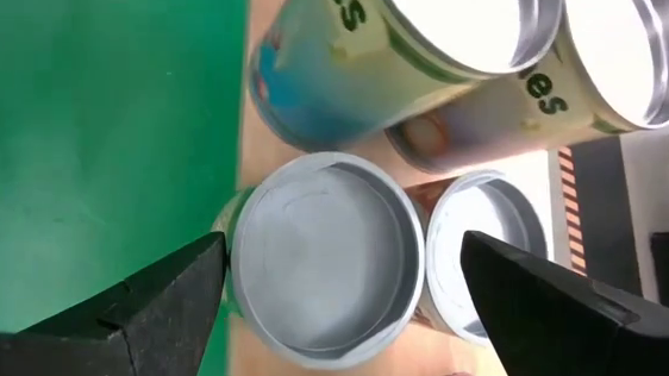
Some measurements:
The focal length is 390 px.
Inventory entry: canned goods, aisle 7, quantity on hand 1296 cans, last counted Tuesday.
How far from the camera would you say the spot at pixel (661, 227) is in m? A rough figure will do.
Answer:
2.17
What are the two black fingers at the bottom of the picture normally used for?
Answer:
Gripping and holding objects
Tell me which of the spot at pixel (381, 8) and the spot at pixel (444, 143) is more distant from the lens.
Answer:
spot at pixel (444, 143)
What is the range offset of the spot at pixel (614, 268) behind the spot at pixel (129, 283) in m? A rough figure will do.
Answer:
1.89
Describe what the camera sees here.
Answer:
Four cylindrical containers with pale tops and printed labels stand close together on a light tan surface, with a plain green area to the left. Two dark gripper fingers reach in from the lower corners, on either side of the nearest container. A dark strip and some orange-and-dark striping show at the right.
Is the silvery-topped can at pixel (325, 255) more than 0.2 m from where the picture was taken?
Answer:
nope
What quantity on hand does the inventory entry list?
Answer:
1296 cans
